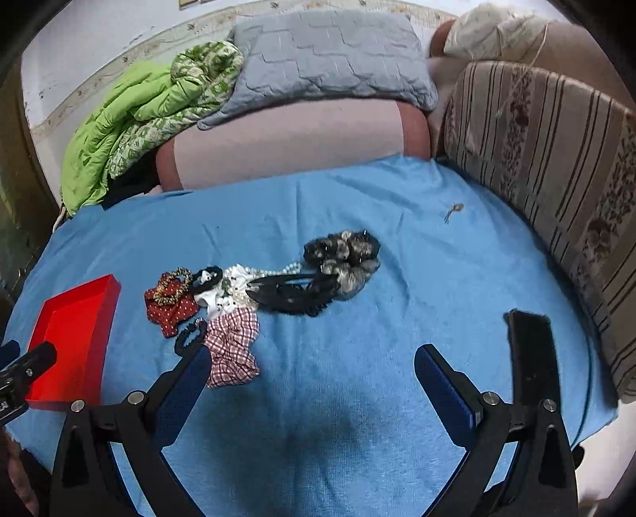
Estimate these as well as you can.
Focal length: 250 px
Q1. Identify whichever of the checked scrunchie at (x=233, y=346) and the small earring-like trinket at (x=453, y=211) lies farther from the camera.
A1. small earring-like trinket

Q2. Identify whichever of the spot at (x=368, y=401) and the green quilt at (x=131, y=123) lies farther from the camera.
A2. green quilt at (x=131, y=123)

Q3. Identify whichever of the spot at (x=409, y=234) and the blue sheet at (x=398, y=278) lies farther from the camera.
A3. spot at (x=409, y=234)

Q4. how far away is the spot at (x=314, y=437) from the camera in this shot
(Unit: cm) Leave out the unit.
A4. 18.0

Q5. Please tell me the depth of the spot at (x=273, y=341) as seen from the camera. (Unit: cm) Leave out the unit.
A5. 25.7

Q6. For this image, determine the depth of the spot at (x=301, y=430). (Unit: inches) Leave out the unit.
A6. 7.3

